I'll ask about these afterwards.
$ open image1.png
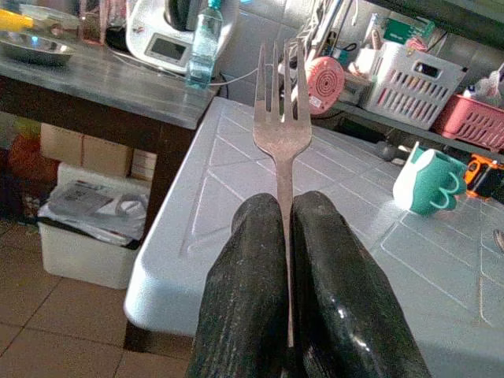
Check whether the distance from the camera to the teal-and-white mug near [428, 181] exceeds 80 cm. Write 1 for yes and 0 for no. 0
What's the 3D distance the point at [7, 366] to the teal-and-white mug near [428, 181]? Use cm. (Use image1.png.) approximately 105.5 cm
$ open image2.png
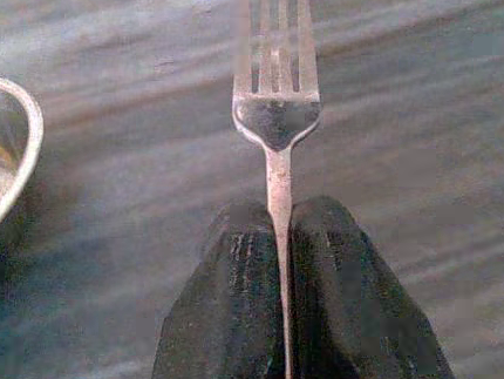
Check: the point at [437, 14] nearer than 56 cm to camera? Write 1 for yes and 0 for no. 1
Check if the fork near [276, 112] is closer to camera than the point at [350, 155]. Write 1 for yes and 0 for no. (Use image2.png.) 1
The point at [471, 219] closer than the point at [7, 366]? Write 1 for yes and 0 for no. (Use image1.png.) 1
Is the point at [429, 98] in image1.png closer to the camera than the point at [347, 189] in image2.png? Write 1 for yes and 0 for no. 0
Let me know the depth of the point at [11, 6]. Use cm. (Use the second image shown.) approximately 37.0 cm
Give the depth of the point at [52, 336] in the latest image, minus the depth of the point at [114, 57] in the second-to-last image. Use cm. -79.5 cm
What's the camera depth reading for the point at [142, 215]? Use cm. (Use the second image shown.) approximately 16.7 cm
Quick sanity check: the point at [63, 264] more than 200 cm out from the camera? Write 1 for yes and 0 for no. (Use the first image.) 0
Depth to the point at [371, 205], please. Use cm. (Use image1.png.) approximately 47.3 cm
